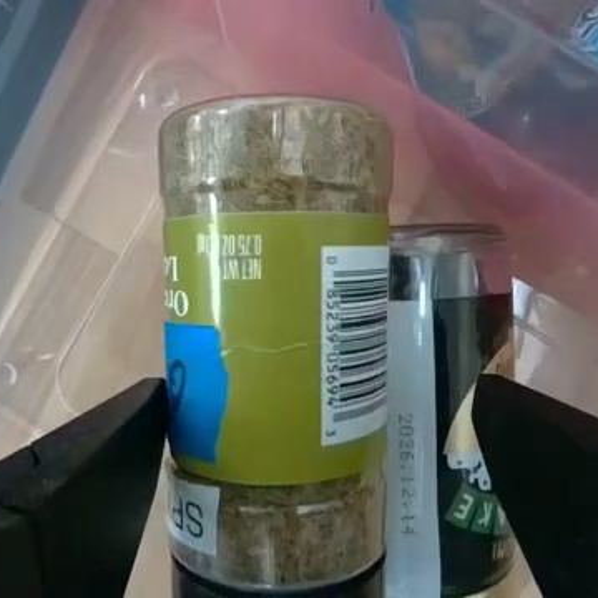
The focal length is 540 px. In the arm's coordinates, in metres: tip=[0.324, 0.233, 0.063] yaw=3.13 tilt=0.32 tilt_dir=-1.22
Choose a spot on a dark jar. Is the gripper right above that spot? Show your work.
Dark jar: pixel (467, 399)
Going straight down, the gripper lands at: (322, 398)
Offset right in the picture ≈ 0.030 m
Offset up in the picture ≈ -0.001 m
Picture right, in the arm's axes = (cos(yaw), sin(yaw)) = (cos(3.13), sin(3.13)) = (-1.000, 0.012)
Picture up, in the arm's axes = (-sin(yaw), cos(yaw)) = (-0.012, -1.000)
Move = offset right · picture right + offset up · picture up = 0.030 · (-1.000, 0.012) + (-0.001) · (-0.012, -1.000) = (-0.030, 0.001) m
New position = tip + move = (0.324, 0.233) + (-0.030, 0.001) = (0.294, 0.234) m
Distance to move = √((-0.030)² + 0.001²) = 0.030 m
Lined up (within 0.02 m)? 0.030 ≥ 0.02, so no
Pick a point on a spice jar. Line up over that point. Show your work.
Spice jar: pixel (273, 299)
Going straight down, the gripper lands at: (322, 398)
Offset right in the picture ≈ -0.007 m
Offset up in the picture ≈ 0.021 m
Picture right, in the arm's axes = (cos(yaw), sin(yaw)) = (cos(3.13), sin(3.13)) = (-1.000, 0.012)
Picture up, in the arm's axes = (-sin(yaw), cos(yaw)) = (-0.012, -1.000)
Move = offset right · picture right + offset up · picture up = -0.007 · (-1.000, 0.012) + 0.021 · (-0.012, -1.000) = (0.007, -0.021) m
New position = tip + move = (0.324, 0.233) + (0.007, -0.021) = (0.331, 0.212) m
Distance to move = √(0.007² + (-0.021)²) = 0.022 m
Lined up before moving (within 0.02 m)? 0.022 ≥ 0.02, so no
